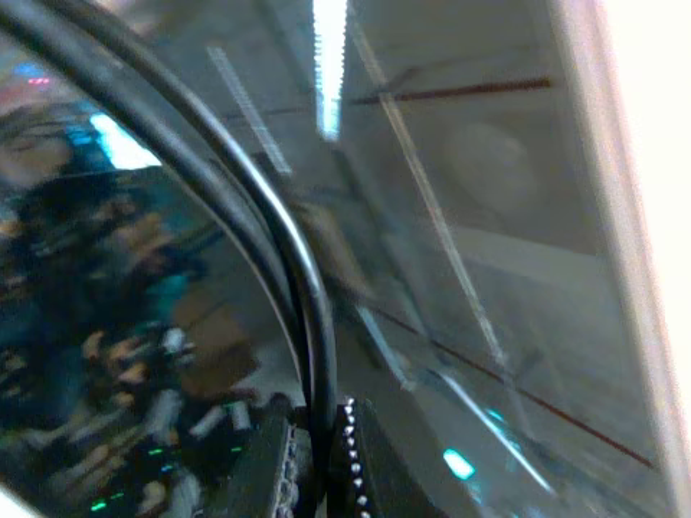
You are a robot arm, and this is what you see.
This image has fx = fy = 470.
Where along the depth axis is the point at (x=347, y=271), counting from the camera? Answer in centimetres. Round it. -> 409 centimetres
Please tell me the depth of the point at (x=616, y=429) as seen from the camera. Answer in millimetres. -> 2916 millimetres
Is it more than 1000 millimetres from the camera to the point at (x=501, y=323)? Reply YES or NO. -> YES
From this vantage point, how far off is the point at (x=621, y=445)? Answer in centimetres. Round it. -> 294 centimetres
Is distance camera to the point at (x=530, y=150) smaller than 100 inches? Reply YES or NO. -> YES
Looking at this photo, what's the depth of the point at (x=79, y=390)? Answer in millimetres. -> 2129 millimetres
